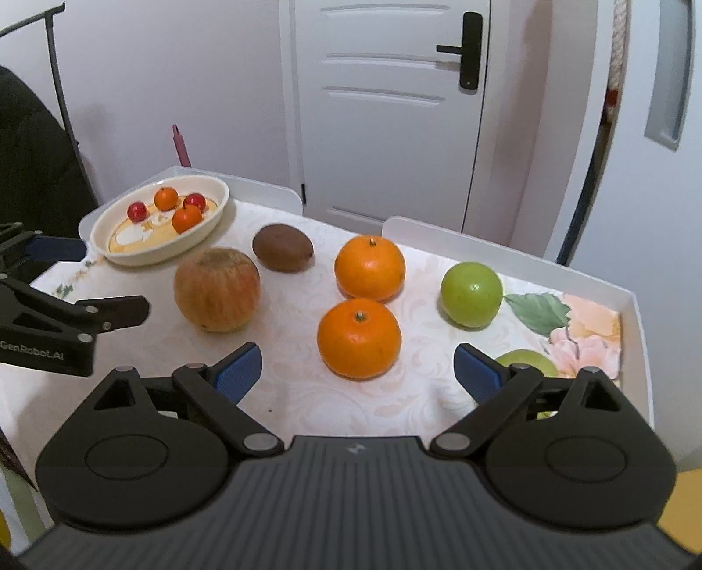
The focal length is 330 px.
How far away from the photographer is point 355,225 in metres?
1.48

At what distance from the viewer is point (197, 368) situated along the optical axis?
88mm

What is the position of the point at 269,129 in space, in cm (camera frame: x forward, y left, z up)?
(123.5, 35.9, 59.7)

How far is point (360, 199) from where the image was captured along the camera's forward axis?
138.7 centimetres

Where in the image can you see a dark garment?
[30,167]

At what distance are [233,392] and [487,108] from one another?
110.0 cm

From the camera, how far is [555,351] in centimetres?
23.3

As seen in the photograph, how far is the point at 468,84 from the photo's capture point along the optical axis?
2.905ft

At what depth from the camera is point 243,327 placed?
258mm

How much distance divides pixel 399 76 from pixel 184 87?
2.365 feet

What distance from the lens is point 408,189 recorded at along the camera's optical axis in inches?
48.93

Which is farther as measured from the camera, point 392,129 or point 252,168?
point 252,168

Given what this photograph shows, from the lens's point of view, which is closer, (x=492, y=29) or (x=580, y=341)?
(x=580, y=341)

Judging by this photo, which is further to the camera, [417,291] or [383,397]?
[417,291]

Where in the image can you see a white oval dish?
[215, 210]

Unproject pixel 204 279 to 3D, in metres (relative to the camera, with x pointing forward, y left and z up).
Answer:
(0.216, 0.108, -0.004)

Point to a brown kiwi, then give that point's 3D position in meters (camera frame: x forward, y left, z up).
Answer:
(283, 248), at (0.300, 0.067, 0.023)

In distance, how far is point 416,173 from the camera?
1.19 metres

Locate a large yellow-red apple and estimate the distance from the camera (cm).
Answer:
[216,290], 21.6 cm

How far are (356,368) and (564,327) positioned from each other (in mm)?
196

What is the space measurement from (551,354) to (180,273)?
0.999 ft

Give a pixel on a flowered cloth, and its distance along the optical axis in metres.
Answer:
(584, 333), 0.242 metres
